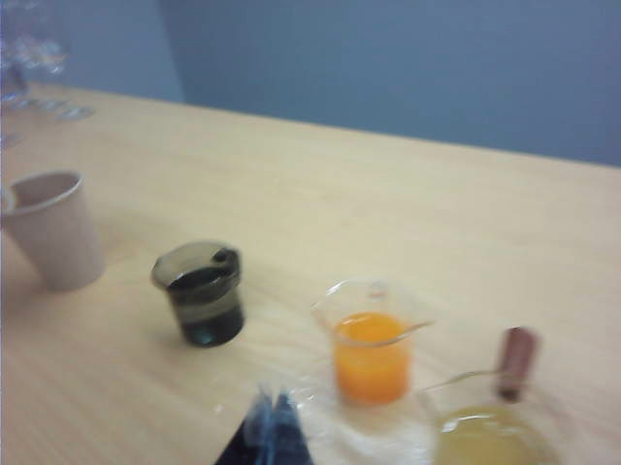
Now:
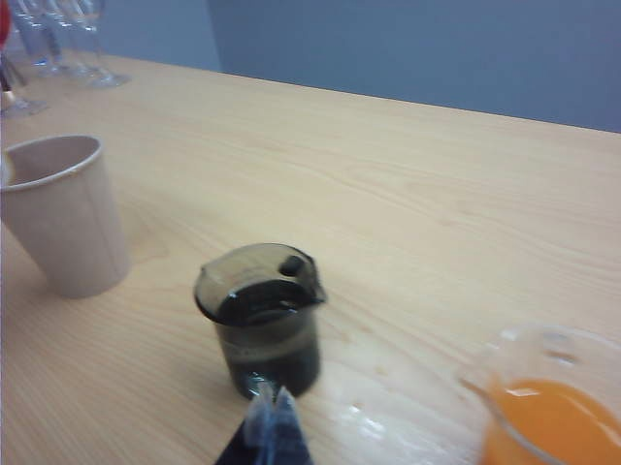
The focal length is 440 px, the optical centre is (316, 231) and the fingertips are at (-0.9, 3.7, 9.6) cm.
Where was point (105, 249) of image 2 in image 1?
[86, 254]
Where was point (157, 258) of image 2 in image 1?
[126, 259]
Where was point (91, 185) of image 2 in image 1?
[75, 208]
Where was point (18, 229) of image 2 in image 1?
[23, 242]
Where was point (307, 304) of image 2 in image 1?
[226, 274]
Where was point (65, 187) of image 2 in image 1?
[56, 210]
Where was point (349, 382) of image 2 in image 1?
[262, 329]
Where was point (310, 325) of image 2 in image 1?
[234, 294]
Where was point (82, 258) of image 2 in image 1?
[69, 261]
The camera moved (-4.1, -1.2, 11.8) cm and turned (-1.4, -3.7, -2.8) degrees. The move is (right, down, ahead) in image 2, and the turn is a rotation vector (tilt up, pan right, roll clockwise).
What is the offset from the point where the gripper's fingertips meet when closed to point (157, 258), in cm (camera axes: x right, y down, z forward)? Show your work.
Match in image 1: (126, 259)
Lens distortion: small
Without the rotation = (126, 259) rotated by (1.4, 3.7, 2.8) degrees = (158, 239)
Disparity in y = 239 - 258 = -19 px
Pixels from centre = 239 - 231 = 8 px
Depth = (focal length · move down - pixels from centre · move ahead) / disparity = (440 · (-1.2) - 8 · 11.8) / (-19) = (-528 - 94.4) / (-19) = -622.4 / (-19) = 32.8 cm
Right of the camera = (x - centre x) · depth / focal length = (157 - 316) · 32.8 / 440 = -11.9 cm
Down from the camera = (y - centre y) · depth / focal length = (258 - 231) · 32.8 / 440 = 2.0 cm
From the fingertips = (right, down, depth) - fingertips = (-11.9, 2.0, 32.8) - (-0.9, 3.7, 9.6) = (-11.0, -1.7, 23.2) cm
Between the fingers? no
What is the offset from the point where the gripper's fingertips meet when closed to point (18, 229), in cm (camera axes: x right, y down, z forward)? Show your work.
Match in image 1: (23, 242)
Lens distortion: small
Without the rotation = (23, 242) rotated by (1.4, 3.7, 2.8) degrees = (62, 218)
Disparity in x = 62 - 18 = 44 px
Pixels from centre = 62 - 316 = -254 px
Depth = (focal length · move right - pixels from centre · move ahead) / disparity = (440 · (-4.1) - (-254) · 11.8) / 44 = (-1804 - (-2997.2)) / 44 = 1193.2 / 44 = 27.1 cm
Right of the camera ≈ -18.2 cm
Down from the camera ≈ -0.1 cm
From the fingertips = (right, down, depth) - fingertips = (-18.2, -0.1, 27.1) - (-0.9, 3.7, 9.6) = (-17.3, -3.8, 17.5) cm
Between the fingers? no
